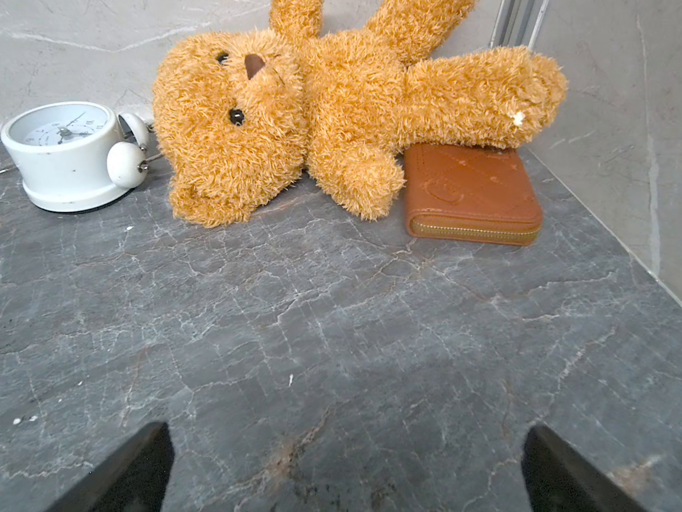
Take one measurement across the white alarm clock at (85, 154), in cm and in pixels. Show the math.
Physical size ≈ 8.9 cm
Opposite edges: (61, 102), (107, 202)
Apparent size = √((107 − 61)² + (202 − 102)²) = 110 px
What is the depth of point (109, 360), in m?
0.20
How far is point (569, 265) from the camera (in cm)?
26.8
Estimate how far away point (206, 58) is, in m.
0.25
